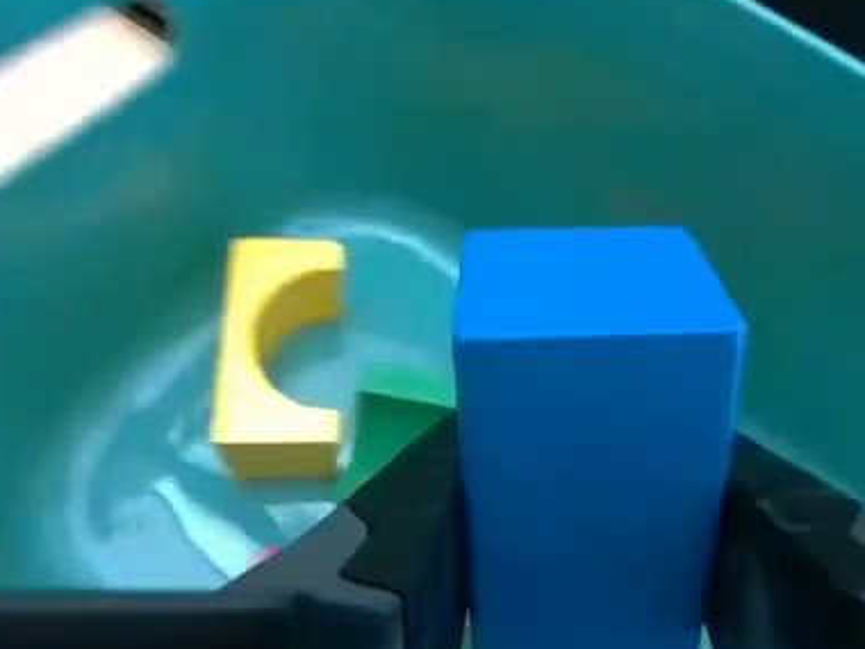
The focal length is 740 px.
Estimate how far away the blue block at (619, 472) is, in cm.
8.2
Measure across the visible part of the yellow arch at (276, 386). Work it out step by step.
Actual span: about 6.6 cm
Endpoints: (274, 477), (280, 241)
Span in pixels = sqrt((280 - 274)^2 + (477 - 241)^2) = 236 px
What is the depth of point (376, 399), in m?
0.203
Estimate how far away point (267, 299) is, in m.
0.204
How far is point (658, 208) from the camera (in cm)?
20.0
